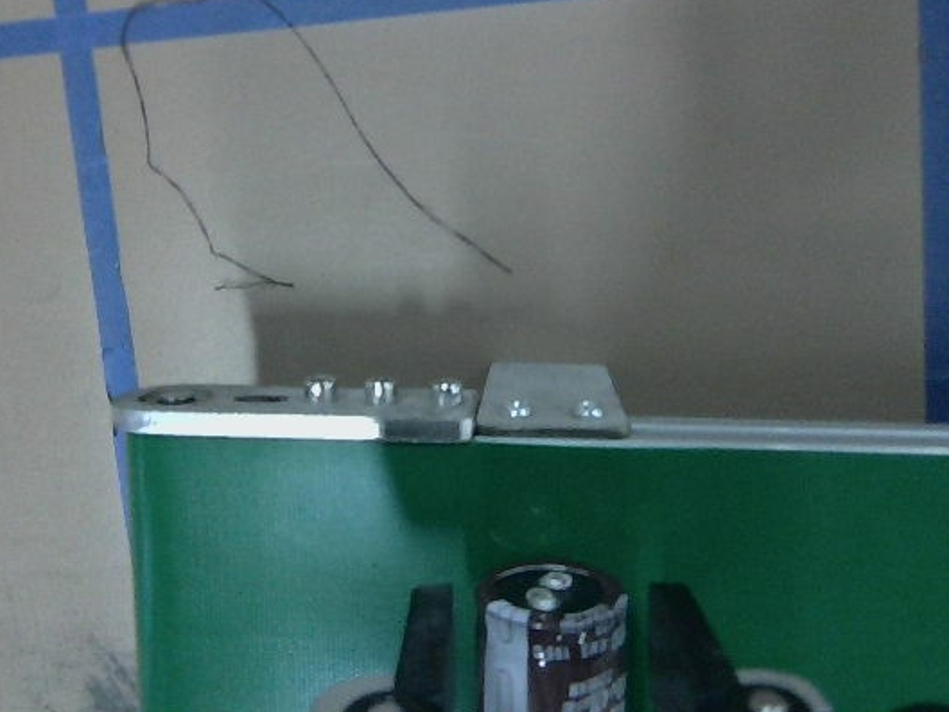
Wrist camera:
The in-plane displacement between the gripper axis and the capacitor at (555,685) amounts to 0.0 centimetres to the right and 0.3 centimetres down.
